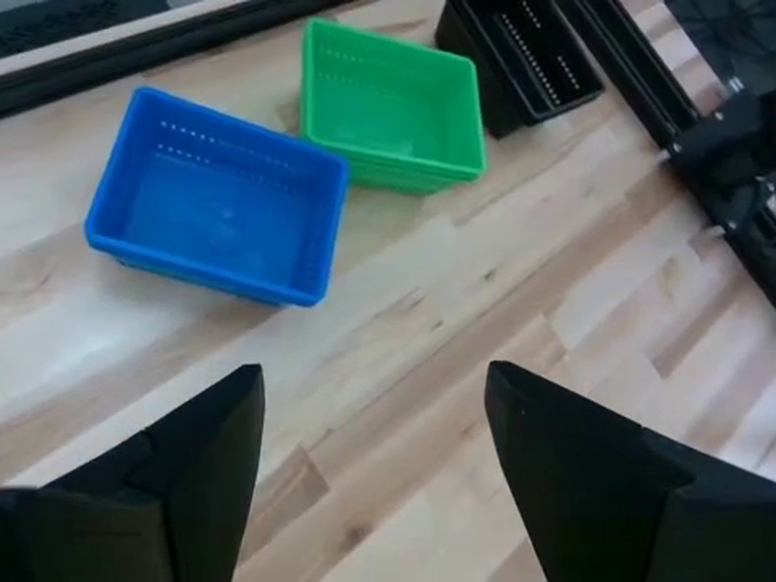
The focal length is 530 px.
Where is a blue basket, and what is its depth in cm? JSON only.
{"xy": [215, 219], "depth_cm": 40.3}
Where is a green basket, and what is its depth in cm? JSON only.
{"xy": [390, 99], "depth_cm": 48.8}
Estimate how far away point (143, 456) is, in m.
0.07
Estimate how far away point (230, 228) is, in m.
0.41
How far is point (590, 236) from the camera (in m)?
0.56
